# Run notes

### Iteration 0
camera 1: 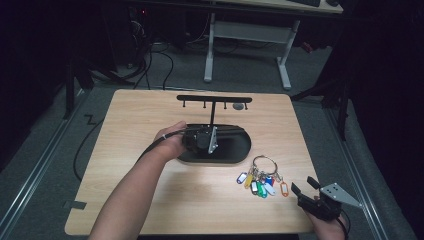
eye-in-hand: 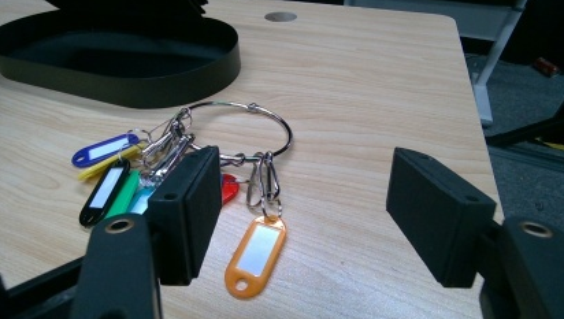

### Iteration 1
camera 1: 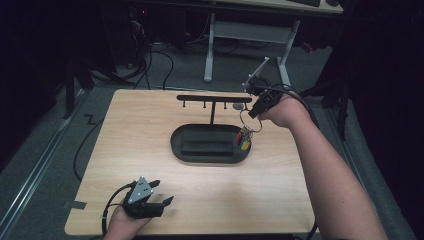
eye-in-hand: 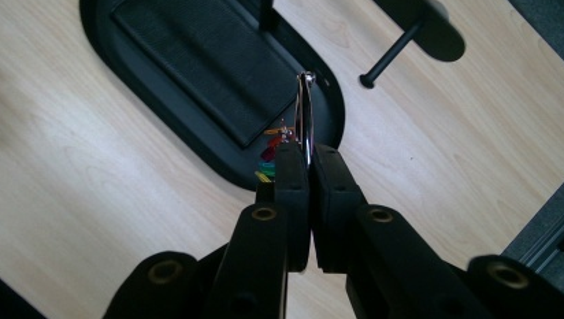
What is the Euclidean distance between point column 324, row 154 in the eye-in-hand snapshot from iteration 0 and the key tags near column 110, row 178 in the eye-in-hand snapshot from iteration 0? Roughly 14.4 centimetres.
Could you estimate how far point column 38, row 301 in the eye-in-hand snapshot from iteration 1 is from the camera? Close to 30.2 centimetres.
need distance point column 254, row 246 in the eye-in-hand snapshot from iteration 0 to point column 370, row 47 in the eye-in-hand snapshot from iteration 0 Best guess: 30.4 centimetres.
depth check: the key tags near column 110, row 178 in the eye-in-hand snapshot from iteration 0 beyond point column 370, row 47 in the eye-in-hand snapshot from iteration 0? nope
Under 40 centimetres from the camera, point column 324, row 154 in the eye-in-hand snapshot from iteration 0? yep
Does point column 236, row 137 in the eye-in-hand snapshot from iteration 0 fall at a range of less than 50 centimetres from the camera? yep
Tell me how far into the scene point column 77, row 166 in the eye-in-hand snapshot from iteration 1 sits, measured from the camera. Depth: 30.3 centimetres.
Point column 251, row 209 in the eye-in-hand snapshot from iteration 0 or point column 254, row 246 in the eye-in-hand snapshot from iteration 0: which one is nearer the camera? Point column 254, row 246 in the eye-in-hand snapshot from iteration 0 is in front.
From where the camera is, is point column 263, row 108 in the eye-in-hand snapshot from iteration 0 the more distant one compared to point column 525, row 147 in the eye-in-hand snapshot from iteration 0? nope
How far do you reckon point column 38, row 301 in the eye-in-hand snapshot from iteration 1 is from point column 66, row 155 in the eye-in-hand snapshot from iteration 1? About 15.2 centimetres apart.
